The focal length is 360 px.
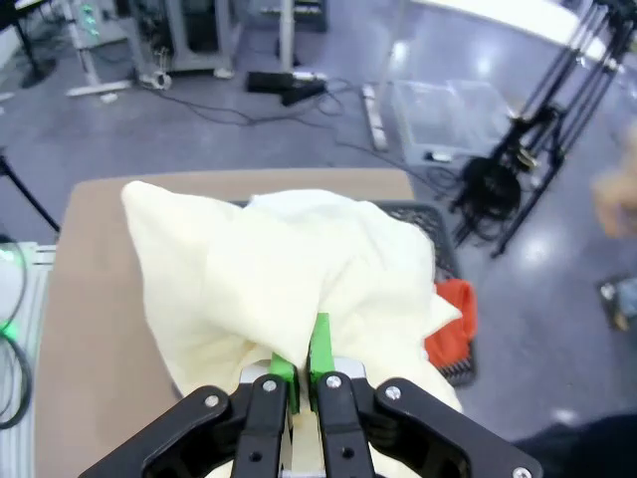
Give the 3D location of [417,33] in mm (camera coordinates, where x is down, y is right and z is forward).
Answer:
(-1745, 806, 2512)

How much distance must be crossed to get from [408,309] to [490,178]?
1.76 m

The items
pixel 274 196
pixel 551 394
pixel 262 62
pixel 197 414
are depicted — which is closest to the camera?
pixel 197 414

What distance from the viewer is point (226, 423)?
0.09 m

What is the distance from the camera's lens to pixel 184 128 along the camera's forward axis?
1.77 m

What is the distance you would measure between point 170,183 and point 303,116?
57.62 inches

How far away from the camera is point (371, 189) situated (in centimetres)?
58.2

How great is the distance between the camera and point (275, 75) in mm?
1934

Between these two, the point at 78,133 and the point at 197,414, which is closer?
the point at 197,414

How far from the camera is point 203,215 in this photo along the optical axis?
135 millimetres

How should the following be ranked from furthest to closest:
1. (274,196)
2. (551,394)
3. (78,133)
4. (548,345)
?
(78,133)
(548,345)
(551,394)
(274,196)

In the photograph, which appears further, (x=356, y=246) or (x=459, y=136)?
(x=459, y=136)

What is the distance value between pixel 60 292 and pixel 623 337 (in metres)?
2.33

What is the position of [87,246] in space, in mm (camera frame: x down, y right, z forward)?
(-2, -366, 493)

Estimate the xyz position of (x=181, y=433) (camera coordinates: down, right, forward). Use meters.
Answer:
(0.048, -0.036, 0.081)

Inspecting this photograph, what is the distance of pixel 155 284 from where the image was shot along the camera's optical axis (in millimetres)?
139

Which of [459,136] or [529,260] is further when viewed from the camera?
[459,136]

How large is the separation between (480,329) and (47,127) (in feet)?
8.71

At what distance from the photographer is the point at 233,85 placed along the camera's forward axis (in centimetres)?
196.7

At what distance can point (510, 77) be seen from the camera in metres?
2.38

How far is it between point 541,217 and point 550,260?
0.868ft

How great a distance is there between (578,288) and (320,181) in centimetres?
168.7

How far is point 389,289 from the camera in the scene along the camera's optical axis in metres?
0.15
